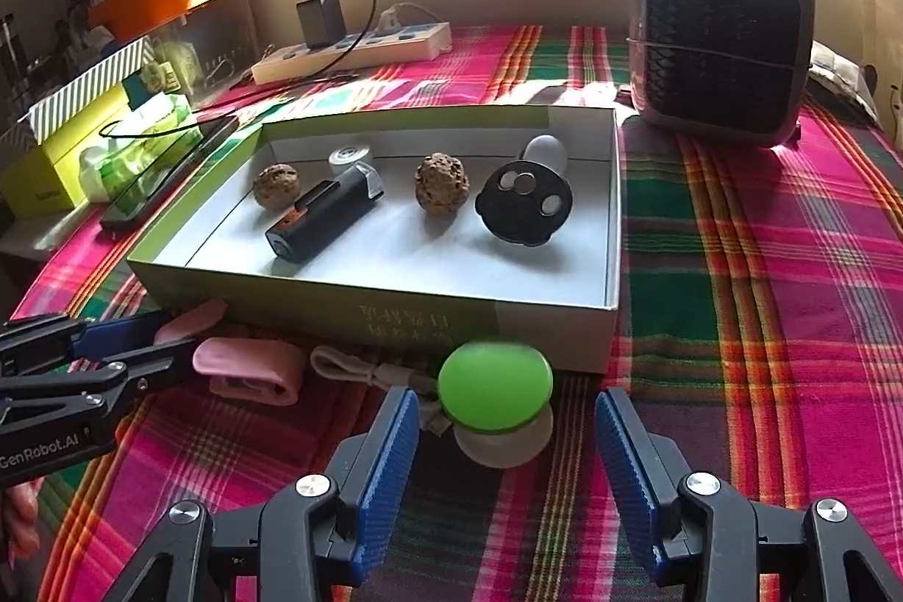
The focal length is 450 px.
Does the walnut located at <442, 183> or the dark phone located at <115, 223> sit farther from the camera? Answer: The dark phone
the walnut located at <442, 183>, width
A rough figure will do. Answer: 3 cm
